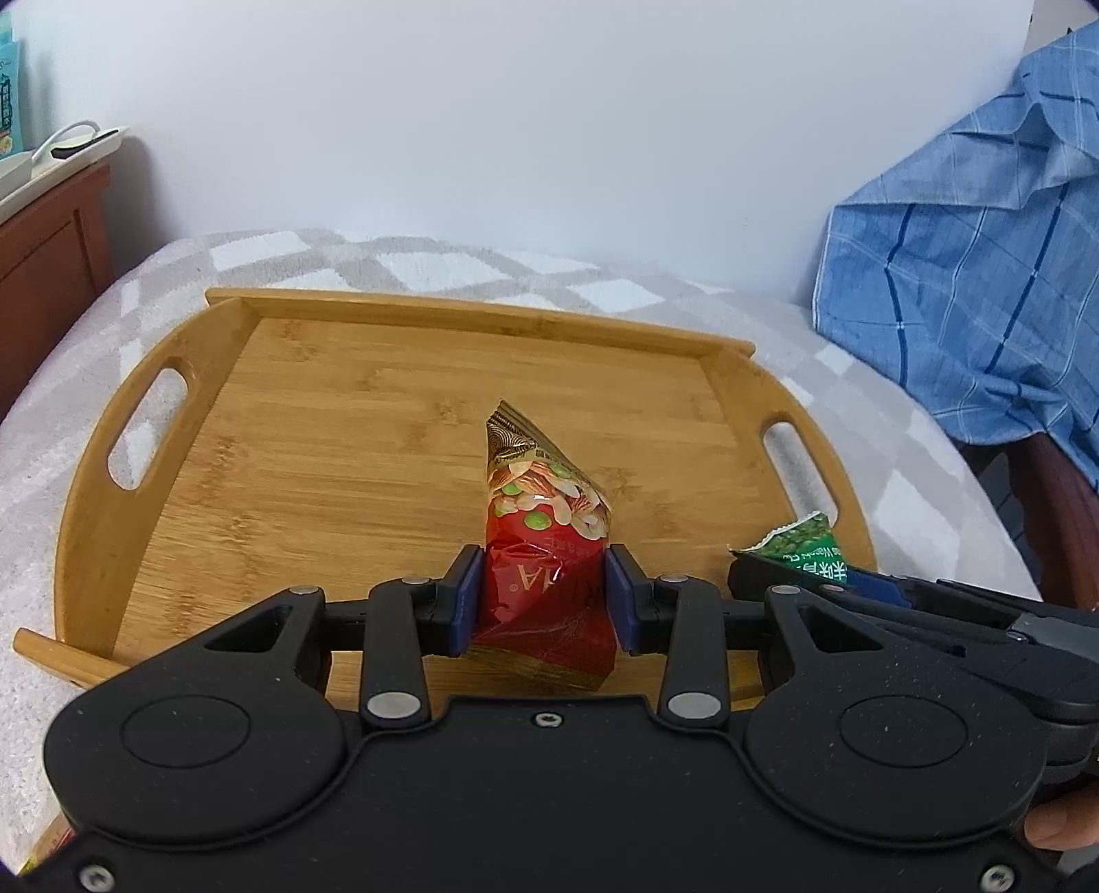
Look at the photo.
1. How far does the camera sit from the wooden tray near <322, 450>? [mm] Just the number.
227
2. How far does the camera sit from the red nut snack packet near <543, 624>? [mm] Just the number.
133
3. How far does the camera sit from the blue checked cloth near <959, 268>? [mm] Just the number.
483
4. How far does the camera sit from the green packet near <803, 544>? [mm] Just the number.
190
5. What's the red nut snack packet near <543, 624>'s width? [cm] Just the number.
3.4
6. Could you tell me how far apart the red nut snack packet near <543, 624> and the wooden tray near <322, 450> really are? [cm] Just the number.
14.8
